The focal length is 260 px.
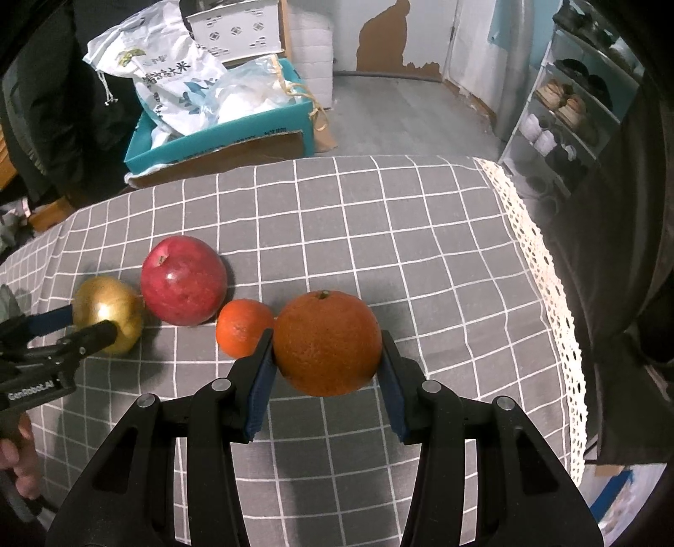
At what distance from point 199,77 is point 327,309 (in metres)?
0.56

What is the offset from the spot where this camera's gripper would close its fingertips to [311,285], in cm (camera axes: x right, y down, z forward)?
(-1.3, -2.6, 8.6)

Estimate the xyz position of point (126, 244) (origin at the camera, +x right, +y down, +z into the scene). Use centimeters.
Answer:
(-22.3, -3.1, 22.7)

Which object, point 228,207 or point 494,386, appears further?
point 228,207

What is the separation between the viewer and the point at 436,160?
24.0cm

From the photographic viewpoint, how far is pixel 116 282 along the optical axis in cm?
16.0

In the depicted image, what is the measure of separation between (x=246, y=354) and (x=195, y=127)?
42.9 cm

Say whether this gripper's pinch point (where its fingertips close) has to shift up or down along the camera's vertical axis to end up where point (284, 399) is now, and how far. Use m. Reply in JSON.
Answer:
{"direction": "down", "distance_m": 0.057}

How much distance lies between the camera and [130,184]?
374 mm

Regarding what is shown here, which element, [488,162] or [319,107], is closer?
[488,162]

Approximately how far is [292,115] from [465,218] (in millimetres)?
317

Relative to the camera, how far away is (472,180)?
0.754ft

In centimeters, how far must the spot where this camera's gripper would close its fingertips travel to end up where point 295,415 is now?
8.2

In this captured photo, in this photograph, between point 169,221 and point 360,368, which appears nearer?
point 360,368

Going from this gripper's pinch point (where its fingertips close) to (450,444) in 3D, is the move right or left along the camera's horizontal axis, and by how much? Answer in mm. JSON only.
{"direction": "right", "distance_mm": 30}

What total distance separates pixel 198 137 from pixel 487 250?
0.43 m

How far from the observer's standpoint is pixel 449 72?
3.730 feet

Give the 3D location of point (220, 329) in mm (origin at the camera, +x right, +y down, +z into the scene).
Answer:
(-71, 38, 162)

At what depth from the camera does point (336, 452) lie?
15.3 centimetres

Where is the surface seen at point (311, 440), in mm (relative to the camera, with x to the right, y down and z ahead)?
(-10, 121, 159)

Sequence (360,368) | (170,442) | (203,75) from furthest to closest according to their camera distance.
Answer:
(203,75) > (360,368) > (170,442)

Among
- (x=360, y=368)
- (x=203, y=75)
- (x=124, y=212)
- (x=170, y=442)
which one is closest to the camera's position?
(x=170, y=442)

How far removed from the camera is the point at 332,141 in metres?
0.52

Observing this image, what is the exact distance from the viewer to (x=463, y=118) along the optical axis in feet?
3.31

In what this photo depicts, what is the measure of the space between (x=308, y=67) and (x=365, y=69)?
640 millimetres

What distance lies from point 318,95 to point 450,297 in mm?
1047

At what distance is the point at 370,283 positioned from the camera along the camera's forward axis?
0.701ft
